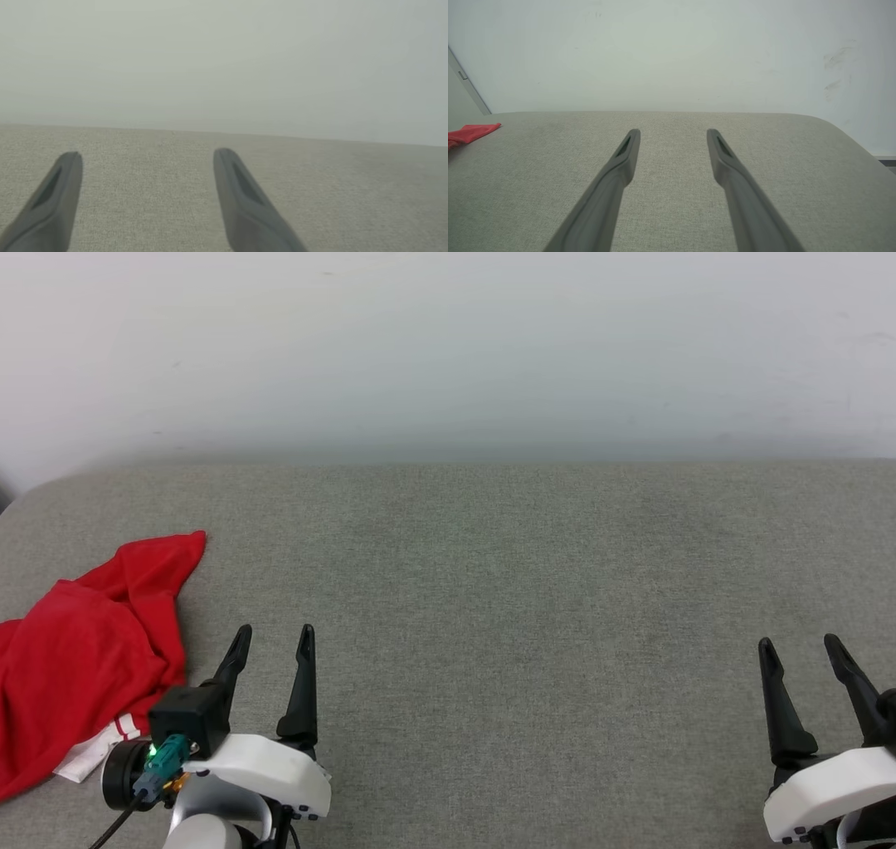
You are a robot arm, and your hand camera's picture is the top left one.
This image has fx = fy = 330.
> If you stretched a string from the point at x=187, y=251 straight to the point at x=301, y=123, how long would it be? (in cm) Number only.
48.8
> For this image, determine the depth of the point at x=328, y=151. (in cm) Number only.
48.8
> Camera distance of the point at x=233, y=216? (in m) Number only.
0.084
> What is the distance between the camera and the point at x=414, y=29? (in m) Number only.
0.675
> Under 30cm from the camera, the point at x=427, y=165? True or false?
False
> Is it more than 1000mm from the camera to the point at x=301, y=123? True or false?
False
